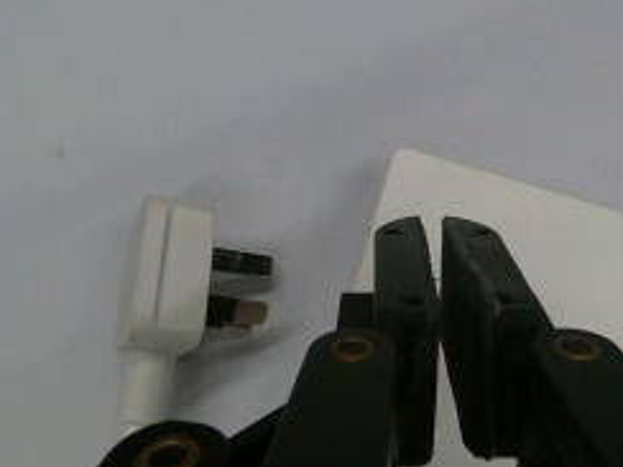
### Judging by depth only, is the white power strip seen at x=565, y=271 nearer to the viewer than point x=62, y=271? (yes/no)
Yes.

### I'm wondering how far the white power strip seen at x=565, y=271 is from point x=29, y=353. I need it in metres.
0.146

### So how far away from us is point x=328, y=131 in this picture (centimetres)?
18.0

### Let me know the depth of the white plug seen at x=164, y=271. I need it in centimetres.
13.1

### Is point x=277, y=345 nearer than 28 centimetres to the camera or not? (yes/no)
Yes.

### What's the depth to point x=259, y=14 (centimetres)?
19.5

